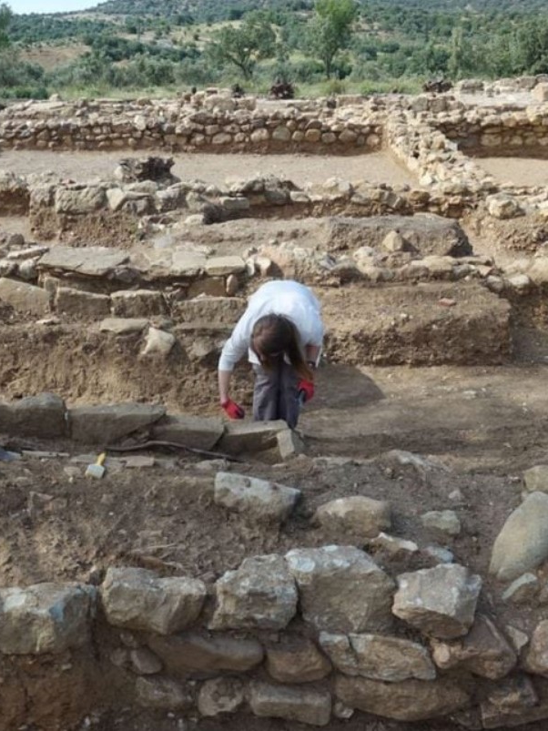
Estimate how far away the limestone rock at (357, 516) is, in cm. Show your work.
Opposite edges: (315, 509), (391, 526)
Real size ≈ 31.3 cm
Size in pixels = √((391 − 315)² + (526 − 509)²) = 78 px
Focal length ≈ 820 px
Distance from the camera = focal length × real size / size in pixels = 820 × 31.3 / 78 = 329.1 cm
